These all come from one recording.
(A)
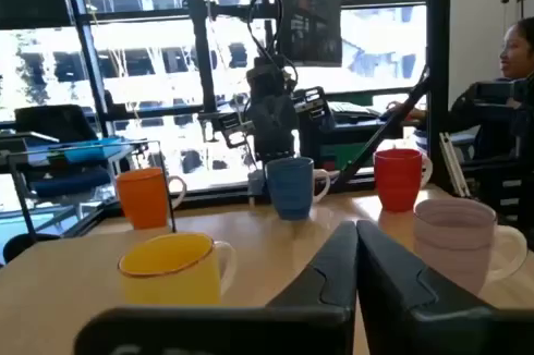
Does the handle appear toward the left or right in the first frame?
right
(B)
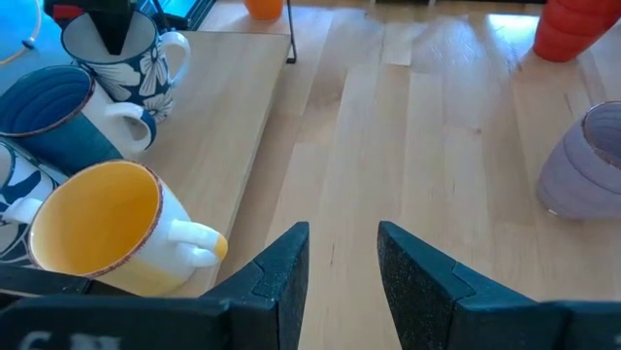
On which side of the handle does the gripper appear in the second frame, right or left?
right
